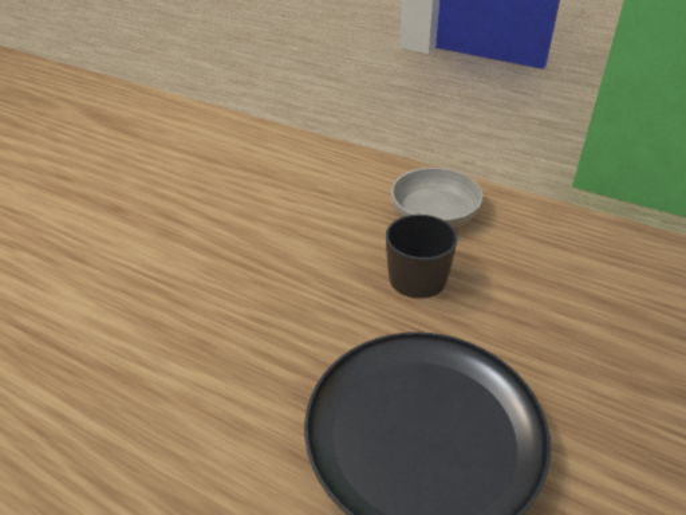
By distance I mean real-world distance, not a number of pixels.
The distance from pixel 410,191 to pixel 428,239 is 0.094 m.
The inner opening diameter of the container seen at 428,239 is 0.050 m.
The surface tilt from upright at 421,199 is 90 degrees.
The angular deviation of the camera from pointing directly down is 49 degrees.
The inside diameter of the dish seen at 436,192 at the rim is 0.077 m.
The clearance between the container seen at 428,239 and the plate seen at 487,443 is 0.047 m.
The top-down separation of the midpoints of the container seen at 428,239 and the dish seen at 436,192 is 0.092 m.
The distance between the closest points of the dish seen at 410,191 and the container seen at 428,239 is 0.027 m.
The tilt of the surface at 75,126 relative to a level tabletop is 0 degrees.
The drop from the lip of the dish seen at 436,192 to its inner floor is 0.017 m.
